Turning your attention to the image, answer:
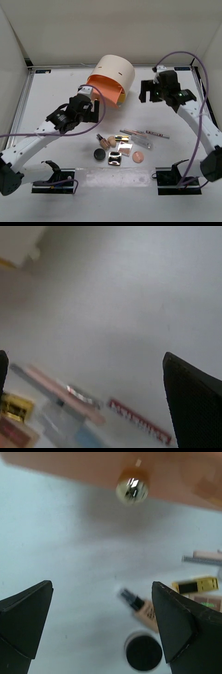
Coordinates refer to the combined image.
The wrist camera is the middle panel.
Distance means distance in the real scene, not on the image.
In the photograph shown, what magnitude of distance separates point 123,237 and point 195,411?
0.928ft

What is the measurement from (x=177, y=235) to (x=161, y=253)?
0.030 meters

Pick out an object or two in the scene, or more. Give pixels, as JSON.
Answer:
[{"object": "clear case", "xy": [79, 437]}]

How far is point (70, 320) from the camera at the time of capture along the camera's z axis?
0.352m

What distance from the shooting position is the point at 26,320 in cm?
35.9

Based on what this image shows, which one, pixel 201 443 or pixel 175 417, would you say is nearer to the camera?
pixel 201 443

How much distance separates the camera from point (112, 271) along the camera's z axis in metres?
0.342

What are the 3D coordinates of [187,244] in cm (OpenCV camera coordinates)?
(9.6, -11.6, 32.9)

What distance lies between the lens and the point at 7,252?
223 millimetres

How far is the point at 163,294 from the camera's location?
337 millimetres

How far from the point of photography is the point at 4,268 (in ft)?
1.171

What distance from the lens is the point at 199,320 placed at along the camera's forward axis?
334 millimetres

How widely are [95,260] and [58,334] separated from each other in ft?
0.365

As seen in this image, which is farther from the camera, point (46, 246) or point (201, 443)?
point (46, 246)

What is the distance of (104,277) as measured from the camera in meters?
0.343

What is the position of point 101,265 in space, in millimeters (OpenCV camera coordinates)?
(-13, -96, 343)

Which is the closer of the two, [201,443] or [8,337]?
[201,443]

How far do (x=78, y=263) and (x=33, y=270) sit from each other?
0.064 m
